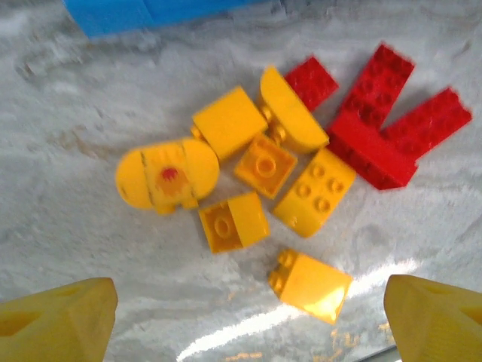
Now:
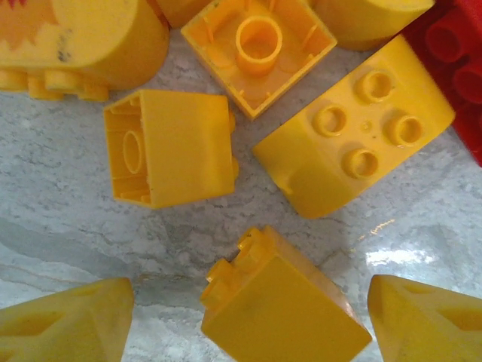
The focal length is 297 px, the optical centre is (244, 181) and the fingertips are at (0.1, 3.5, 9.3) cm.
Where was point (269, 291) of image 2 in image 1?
[302, 272]
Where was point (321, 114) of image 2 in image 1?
[300, 188]
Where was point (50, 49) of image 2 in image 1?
[187, 193]
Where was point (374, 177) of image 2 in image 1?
[330, 209]
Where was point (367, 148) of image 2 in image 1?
[323, 198]
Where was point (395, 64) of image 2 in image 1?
[324, 159]
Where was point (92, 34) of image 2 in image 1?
[203, 182]
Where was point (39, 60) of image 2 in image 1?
[182, 198]
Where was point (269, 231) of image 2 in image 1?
[291, 249]
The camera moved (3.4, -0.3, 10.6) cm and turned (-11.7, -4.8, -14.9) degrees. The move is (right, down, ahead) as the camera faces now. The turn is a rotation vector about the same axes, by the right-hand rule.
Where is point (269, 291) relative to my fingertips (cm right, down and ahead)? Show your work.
Match in image 1: (302, 272)
Lens distortion: small
With the camera's turn undone = (302, 272) rotated by (11.7, 4.8, 14.9) degrees = (308, 225)
Parallax in y = 225 - 291 = -66 px
Pixels from centre = 225 - 181 = 44 px
Depth = (focal length × move down - pixels from centre × move ahead) / parallax = (297 × (-0.3) - 44 × 10.6) / (-66) = (-89.1 - 466.4) / (-66) = -555.5 / (-66) = 8.4 cm
Right of the camera = (x - centre x) × depth / focal length = (269 - 244) × 8.4 / 297 = 0.7 cm
Down from the camera = (y - centre y) × depth / focal length = (291 - 181) × 8.4 / 297 = 3.1 cm
Offset = (right, down, depth) - fingertips = (0.7, 3.1, 8.4) - (0.1, 3.5, 9.3) = (0.6, -0.4, -0.9) cm
Is that point where the fingertips would close? yes
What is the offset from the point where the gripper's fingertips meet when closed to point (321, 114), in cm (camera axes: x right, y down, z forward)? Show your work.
Match in image 1: (300, 188)
Lens distortion: small
With the camera's turn undone = (300, 188) rotated by (11.7, 4.8, 14.9) degrees = (331, 145)
Parallax in y = 145 - 114 = 31 px
Pixels from centre = 145 - 181 = -36 px
Depth = (focal length × move down - pixels from centre × move ahead) / parallax = (297 × (-0.3) - (-36) × 10.6) / 31 = (-89.1 - (-381.6)) / 31 = 292.5 / 31 = 9.4 cm
Right of the camera = (x - centre x) × depth / focal length = (321 - 244) × 9.4 / 297 = 2.4 cm
Down from the camera = (y - centre y) × depth / focal length = (114 - 181) × 9.4 / 297 = -2.1 cm
Offset = (right, down, depth) - fingertips = (2.4, -2.1, 9.4) - (0.1, 3.5, 9.3) = (2.3, -5.6, 0.1) cm
Is that point where the fingertips would close? no
